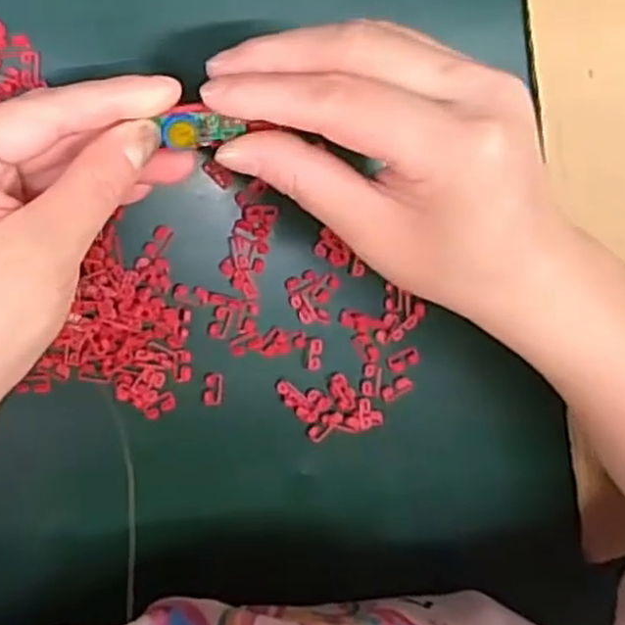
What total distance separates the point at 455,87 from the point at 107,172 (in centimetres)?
10.8

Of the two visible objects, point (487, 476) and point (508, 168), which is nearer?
point (508, 168)

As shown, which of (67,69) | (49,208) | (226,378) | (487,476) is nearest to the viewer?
(49,208)

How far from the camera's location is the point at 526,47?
35.7 centimetres

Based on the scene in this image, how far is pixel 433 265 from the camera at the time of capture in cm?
25.0

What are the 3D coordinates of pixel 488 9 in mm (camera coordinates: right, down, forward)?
(77, -138, 350)

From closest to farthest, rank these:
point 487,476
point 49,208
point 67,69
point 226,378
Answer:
point 49,208 → point 67,69 → point 226,378 → point 487,476

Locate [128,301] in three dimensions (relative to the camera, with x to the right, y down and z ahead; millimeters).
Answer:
(-83, -5, 329)

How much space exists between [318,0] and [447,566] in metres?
0.280

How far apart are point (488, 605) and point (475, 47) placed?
0.807 feet

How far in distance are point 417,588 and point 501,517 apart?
54 millimetres

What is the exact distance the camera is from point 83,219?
221 millimetres

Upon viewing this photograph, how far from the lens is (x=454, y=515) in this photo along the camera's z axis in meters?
0.404

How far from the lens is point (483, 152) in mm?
220

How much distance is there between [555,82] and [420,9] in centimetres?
7.1

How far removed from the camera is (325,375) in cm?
36.9

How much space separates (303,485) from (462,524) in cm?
8.2

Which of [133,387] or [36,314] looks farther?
[133,387]

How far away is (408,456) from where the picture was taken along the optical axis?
1.290 feet

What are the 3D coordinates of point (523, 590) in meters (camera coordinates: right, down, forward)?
(0.097, 0.132, 0.408)

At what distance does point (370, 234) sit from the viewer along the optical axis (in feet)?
0.834

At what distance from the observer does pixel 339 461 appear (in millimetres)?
386
